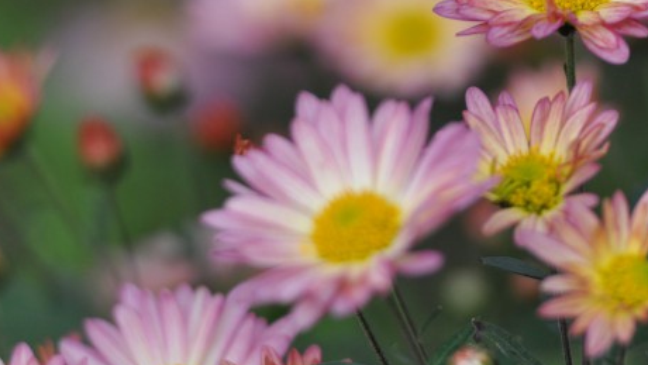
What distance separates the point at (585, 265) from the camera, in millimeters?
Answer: Approximately 336 mm
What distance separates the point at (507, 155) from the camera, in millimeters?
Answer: Approximately 356 mm
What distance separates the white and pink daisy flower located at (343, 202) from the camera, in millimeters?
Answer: Approximately 364 mm
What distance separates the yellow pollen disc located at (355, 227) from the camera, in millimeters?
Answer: Approximately 357 mm
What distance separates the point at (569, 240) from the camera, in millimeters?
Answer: Approximately 336 mm
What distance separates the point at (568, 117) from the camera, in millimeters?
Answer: Approximately 351 mm
